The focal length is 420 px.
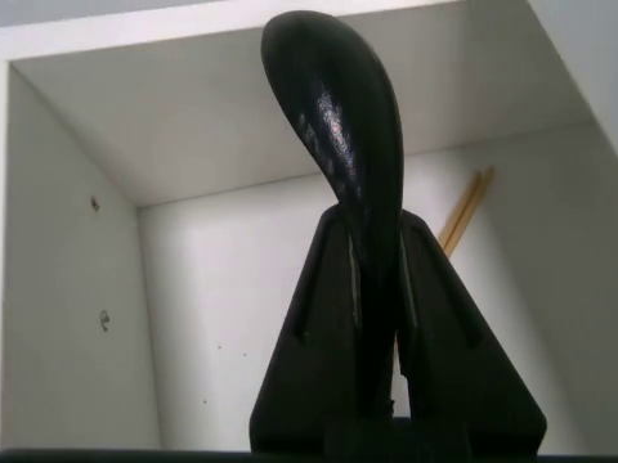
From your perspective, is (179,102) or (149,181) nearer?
(179,102)

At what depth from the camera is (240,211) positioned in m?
0.293

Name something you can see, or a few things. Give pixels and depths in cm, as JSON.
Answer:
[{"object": "drawer floor", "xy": [227, 320], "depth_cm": 27.1}]

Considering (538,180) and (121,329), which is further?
(538,180)

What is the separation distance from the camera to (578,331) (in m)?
0.262

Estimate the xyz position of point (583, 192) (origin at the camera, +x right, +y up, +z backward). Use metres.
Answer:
(0.201, 0.029, -0.290)

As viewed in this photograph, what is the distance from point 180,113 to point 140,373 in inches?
5.68

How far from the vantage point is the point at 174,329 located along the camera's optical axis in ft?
0.885

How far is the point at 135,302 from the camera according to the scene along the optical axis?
25.7cm

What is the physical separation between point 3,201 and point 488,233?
26.8 cm

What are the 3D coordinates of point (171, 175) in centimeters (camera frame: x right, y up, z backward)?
(-8.3, 3.4, -26.5)

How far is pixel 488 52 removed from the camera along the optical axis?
21.6 centimetres

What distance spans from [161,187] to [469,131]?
0.686 ft

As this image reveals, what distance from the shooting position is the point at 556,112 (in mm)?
283

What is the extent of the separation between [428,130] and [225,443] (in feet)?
0.753

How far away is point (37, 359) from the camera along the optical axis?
161 mm

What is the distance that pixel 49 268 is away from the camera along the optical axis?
0.179 metres

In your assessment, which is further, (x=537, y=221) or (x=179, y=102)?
(x=537, y=221)
